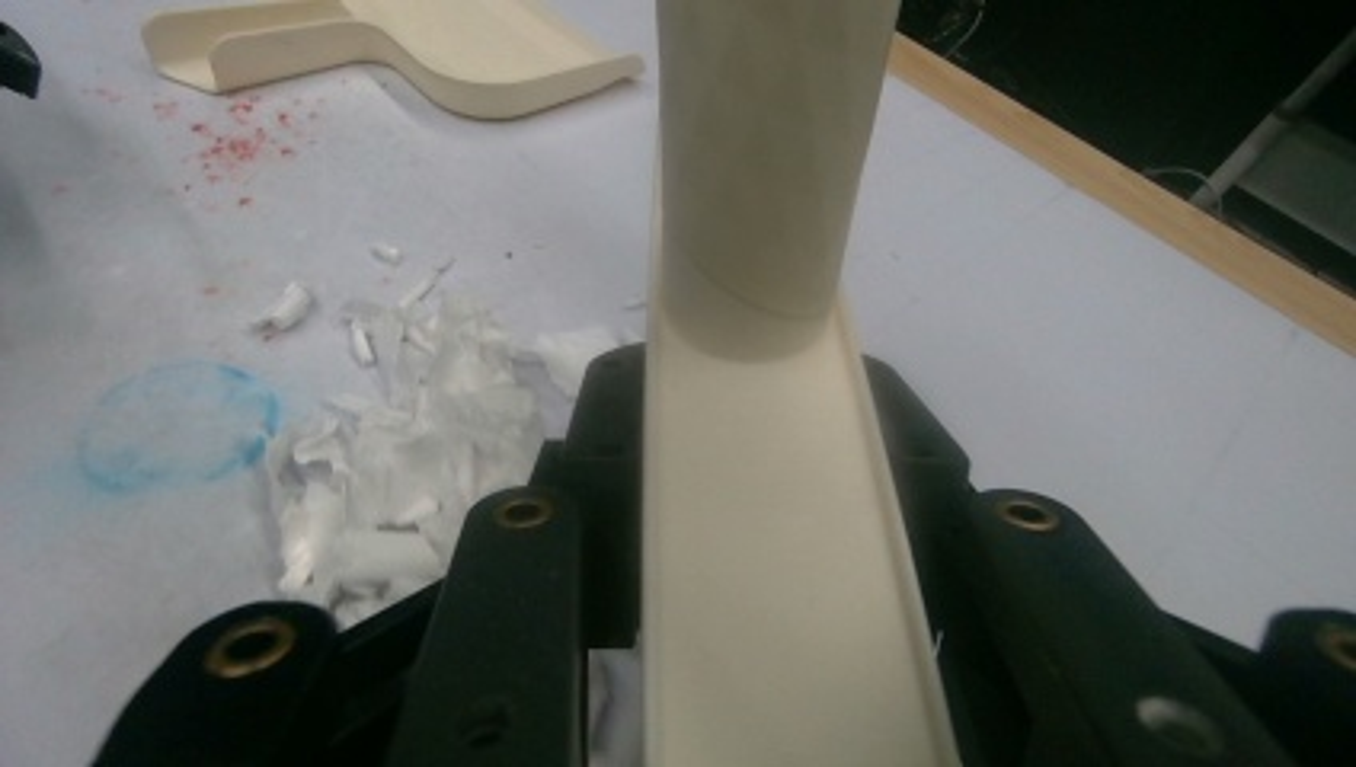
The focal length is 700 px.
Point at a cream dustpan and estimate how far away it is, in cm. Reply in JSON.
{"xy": [497, 55], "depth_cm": 34.0}
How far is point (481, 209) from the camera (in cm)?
27.0
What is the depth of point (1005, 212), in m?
0.335
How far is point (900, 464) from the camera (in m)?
0.082
